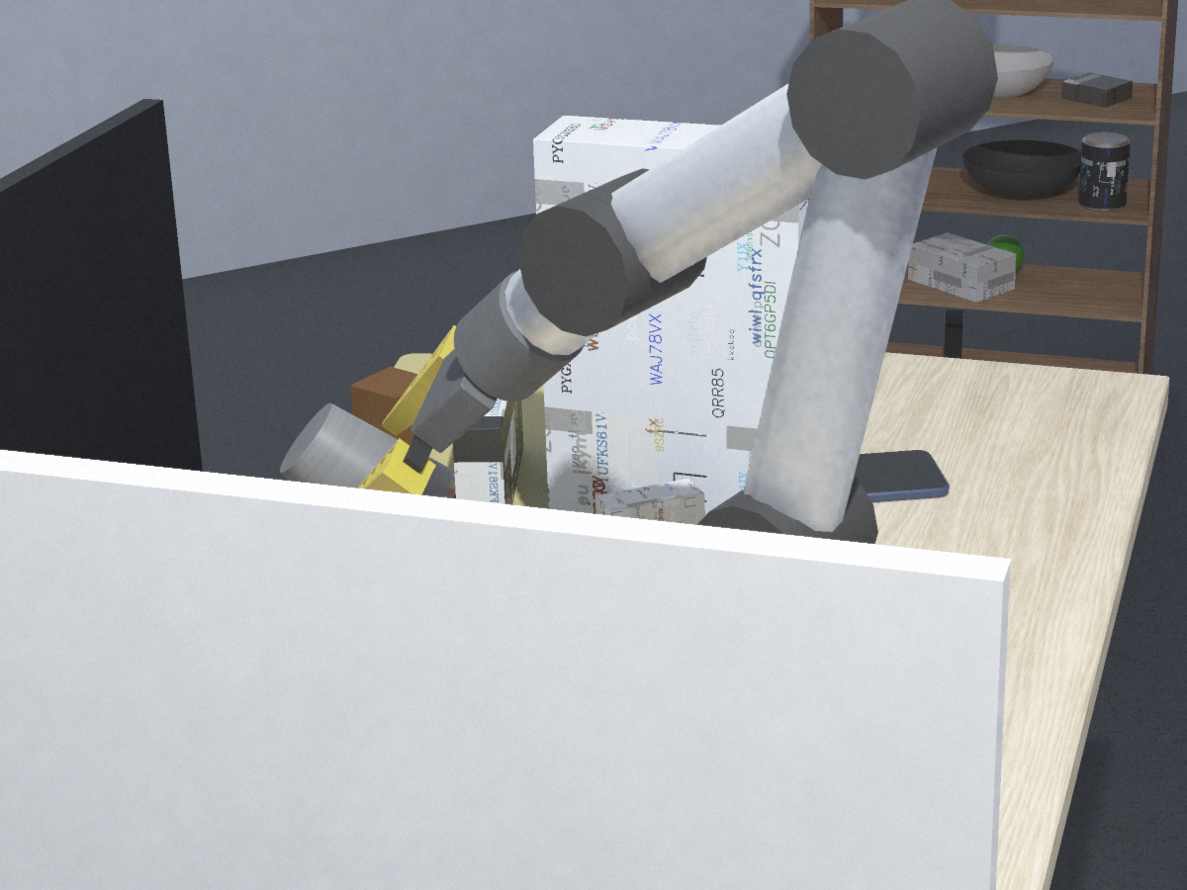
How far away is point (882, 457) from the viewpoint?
1.833 metres

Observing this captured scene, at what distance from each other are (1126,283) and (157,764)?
9.890ft

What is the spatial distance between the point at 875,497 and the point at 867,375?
51.1 centimetres

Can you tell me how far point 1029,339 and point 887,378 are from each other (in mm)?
2171

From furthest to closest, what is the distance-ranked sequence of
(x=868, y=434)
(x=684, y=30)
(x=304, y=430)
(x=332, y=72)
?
(x=684, y=30), (x=332, y=72), (x=868, y=434), (x=304, y=430)

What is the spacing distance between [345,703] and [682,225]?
14.86 inches

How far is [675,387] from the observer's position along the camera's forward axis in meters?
1.618

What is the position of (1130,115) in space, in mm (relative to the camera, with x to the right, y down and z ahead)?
(826, -508, 3627)

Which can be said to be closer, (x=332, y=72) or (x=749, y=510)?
(x=749, y=510)

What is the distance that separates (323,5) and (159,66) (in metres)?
0.339

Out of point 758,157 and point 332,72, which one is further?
point 332,72

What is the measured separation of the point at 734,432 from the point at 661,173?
1.162 ft

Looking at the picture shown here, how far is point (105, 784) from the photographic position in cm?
110.1

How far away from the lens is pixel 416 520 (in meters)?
0.991

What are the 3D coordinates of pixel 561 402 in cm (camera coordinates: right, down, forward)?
(-2.3, -2.9, 165.2)

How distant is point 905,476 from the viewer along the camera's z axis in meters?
1.800

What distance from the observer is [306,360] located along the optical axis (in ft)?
13.541

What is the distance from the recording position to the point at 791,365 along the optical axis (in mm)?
1275

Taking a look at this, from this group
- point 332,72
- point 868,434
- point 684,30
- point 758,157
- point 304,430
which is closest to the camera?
point 758,157

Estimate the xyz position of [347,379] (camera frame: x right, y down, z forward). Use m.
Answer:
(-0.421, -0.113, 4.040)

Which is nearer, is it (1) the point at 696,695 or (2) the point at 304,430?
(1) the point at 696,695

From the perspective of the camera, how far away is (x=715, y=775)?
99.5cm

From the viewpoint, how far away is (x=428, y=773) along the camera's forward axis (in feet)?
3.415
